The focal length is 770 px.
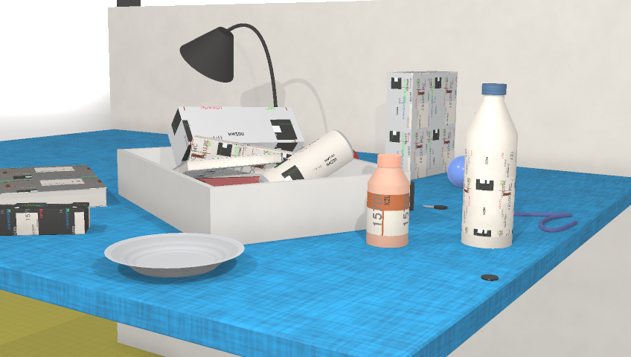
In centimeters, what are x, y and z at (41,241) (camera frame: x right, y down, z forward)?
(-34.4, 7.9, 97.0)

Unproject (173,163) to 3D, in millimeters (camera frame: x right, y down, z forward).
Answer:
(-242, -25, 1317)

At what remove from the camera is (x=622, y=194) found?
1.34 metres

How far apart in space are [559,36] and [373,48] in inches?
16.80

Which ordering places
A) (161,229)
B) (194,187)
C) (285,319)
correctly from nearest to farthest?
(285,319), (194,187), (161,229)

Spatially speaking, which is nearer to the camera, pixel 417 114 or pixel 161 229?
pixel 161 229

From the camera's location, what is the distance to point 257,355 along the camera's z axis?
68.0 cm

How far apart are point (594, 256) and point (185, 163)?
0.92m

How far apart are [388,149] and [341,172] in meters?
0.28

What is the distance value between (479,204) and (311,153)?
250 mm

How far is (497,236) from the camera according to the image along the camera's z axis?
3.153ft

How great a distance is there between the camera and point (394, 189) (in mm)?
949

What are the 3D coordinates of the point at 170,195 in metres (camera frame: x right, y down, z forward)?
(-0.199, 0.023, 1.061)

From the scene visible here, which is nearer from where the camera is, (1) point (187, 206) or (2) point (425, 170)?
(1) point (187, 206)

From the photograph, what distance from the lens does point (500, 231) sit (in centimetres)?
96.1

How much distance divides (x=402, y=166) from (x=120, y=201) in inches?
20.98

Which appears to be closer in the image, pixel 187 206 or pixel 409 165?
pixel 187 206

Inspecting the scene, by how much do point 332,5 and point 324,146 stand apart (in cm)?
84.3

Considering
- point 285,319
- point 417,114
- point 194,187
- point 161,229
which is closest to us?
point 285,319

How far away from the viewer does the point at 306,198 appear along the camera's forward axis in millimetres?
1002

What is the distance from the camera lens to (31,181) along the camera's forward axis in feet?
4.03

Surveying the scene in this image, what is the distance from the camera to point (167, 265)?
0.85 m

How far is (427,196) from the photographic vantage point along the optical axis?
1.30 meters
